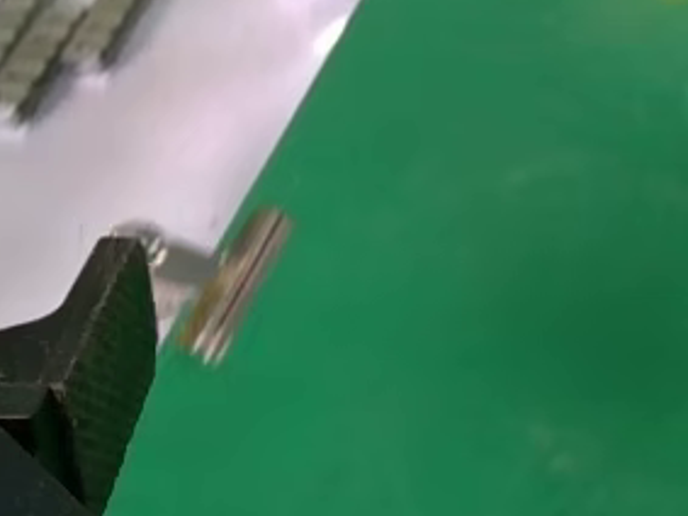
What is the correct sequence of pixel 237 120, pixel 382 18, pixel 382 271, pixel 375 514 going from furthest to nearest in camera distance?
pixel 237 120 > pixel 382 18 > pixel 382 271 > pixel 375 514

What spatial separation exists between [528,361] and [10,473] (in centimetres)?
28.2

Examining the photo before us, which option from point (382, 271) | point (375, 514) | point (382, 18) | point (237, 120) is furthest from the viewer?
point (237, 120)

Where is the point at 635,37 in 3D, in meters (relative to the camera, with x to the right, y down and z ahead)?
(0.139, -0.104, 0.489)

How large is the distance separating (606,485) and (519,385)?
47mm

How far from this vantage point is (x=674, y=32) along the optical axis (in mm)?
488

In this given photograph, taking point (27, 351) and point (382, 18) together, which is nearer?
point (27, 351)

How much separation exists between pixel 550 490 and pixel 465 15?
262mm

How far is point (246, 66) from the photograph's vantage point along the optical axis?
69.8cm

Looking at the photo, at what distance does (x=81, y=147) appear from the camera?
0.660 m

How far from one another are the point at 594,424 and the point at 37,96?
1.545 ft

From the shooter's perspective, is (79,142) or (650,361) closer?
(650,361)

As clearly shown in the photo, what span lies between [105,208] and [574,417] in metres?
0.351

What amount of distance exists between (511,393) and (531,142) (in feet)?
0.423

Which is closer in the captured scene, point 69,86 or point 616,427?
point 616,427

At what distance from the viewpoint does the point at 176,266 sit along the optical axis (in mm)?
421

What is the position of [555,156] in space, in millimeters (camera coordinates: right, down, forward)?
(90, -43, 441)

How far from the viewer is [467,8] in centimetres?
51.7

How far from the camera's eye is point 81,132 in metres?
0.670

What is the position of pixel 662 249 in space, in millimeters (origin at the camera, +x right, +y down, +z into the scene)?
(122, -3, 399)

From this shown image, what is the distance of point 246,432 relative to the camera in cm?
36.5

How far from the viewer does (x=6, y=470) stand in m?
0.108

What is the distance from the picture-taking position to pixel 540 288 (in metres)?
0.392
